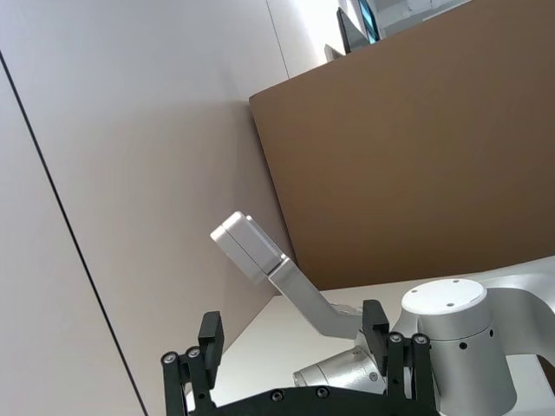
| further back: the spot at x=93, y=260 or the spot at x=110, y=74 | the spot at x=110, y=74 |
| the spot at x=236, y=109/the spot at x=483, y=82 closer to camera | the spot at x=483, y=82 |
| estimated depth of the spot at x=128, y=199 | 0.550 m |
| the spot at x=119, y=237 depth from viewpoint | 0.523 m |
